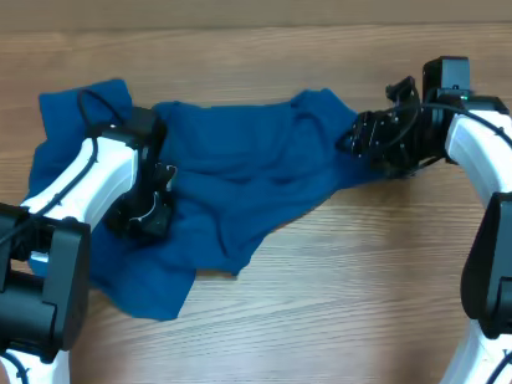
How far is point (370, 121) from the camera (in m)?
0.840
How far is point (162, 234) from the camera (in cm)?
82.5
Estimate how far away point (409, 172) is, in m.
0.861
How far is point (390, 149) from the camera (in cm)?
82.8
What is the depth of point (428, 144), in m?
0.771
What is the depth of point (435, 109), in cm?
69.4
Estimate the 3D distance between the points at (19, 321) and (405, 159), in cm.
58.2
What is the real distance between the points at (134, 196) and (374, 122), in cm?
36.7
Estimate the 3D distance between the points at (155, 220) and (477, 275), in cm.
45.1
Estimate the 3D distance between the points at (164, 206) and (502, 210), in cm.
47.6
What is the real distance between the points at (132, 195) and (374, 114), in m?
0.376
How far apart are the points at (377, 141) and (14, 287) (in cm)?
55.7
